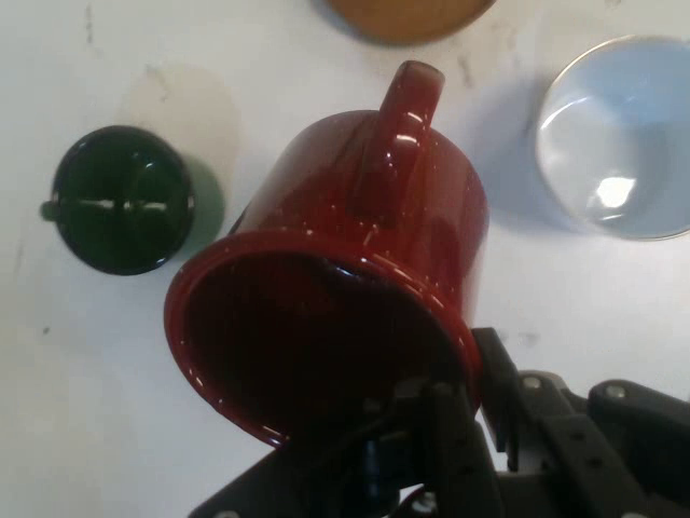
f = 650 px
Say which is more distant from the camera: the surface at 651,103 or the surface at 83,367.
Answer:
The surface at 83,367
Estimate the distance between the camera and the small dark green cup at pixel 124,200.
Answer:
0.435 metres
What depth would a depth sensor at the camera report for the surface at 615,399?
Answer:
0.139 metres
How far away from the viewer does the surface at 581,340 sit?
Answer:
0.411 metres
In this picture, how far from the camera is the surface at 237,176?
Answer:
0.439 metres
